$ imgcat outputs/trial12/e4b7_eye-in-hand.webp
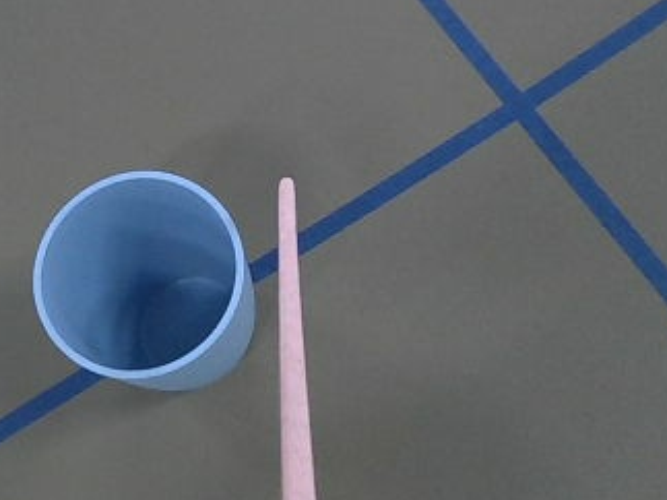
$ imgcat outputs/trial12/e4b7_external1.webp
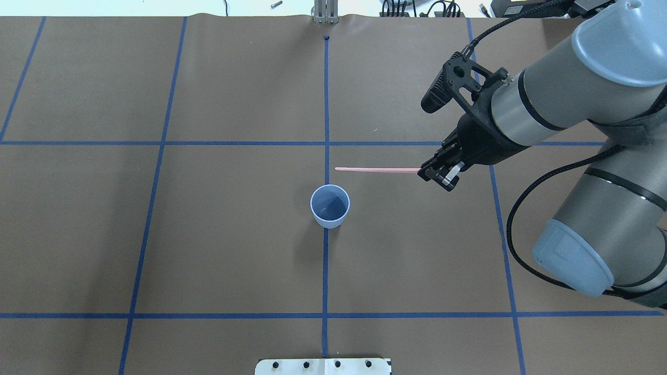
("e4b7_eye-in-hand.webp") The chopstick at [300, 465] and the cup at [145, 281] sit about 22.7 centimeters from each other.
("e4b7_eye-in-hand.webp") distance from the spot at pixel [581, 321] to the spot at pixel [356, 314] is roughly 9.8 centimeters
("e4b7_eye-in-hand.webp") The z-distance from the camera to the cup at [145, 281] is 43.1 centimeters.
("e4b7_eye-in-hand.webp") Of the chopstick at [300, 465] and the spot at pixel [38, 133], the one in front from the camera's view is the chopstick at [300, 465].
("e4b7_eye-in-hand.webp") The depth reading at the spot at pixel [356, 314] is 43.9 centimeters.
